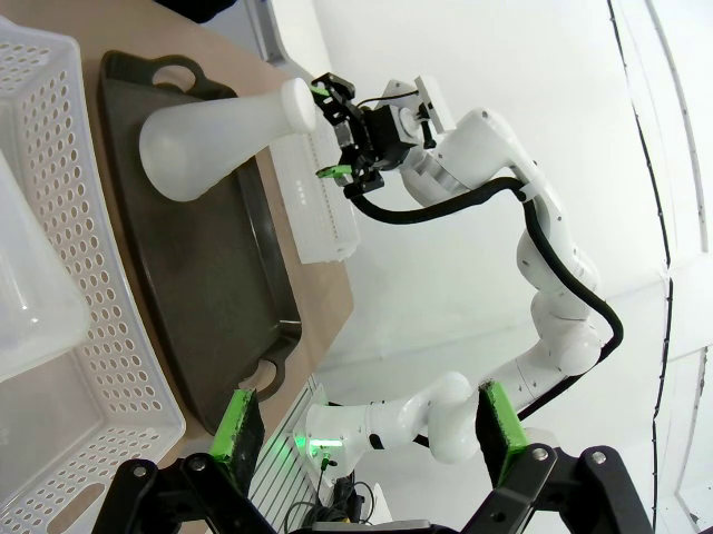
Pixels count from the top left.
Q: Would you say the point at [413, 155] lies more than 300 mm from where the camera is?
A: yes
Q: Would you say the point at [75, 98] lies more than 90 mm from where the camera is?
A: yes
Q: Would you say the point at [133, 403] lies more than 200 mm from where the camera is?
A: yes
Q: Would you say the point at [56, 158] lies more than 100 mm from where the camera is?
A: yes
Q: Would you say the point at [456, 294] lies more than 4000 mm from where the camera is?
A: no
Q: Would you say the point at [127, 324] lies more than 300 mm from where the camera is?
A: no
